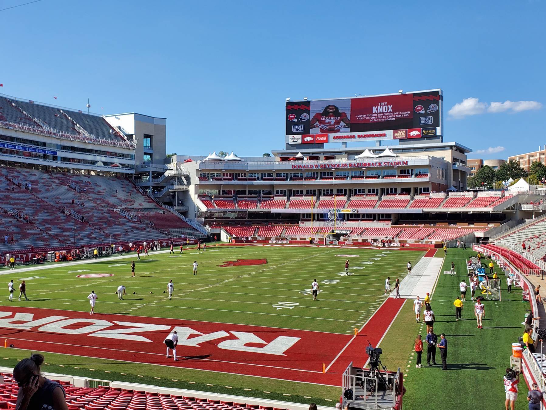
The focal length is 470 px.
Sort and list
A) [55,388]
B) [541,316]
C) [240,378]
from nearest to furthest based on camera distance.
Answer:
[55,388] < [240,378] < [541,316]

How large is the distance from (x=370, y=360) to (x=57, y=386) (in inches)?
362

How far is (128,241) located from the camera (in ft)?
172

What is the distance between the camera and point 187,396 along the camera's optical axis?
35.3 feet

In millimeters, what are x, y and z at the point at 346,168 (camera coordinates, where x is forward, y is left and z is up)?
(73059, -11314, 5667)

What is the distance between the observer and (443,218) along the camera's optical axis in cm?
6697

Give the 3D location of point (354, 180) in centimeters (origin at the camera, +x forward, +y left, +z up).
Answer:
(7216, -1227, 366)

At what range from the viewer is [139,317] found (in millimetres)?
20190

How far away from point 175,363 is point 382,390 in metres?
6.74

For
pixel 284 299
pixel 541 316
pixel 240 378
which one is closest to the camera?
pixel 240 378

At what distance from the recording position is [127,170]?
73572 mm

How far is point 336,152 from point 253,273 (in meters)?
48.8

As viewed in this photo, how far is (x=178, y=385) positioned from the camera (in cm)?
1246

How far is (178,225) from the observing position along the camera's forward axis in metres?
64.4

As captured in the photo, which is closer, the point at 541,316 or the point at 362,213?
the point at 541,316

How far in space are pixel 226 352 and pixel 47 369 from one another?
17.9ft

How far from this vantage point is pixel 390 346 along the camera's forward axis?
53.4 ft

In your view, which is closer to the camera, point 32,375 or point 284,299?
point 32,375

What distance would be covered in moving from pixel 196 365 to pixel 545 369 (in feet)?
30.2

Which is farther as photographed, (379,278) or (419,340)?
(379,278)

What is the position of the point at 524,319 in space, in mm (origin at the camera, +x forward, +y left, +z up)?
(19026, -9904, -4496)

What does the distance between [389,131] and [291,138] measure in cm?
1585

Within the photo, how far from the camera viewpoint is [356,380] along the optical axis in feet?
35.9
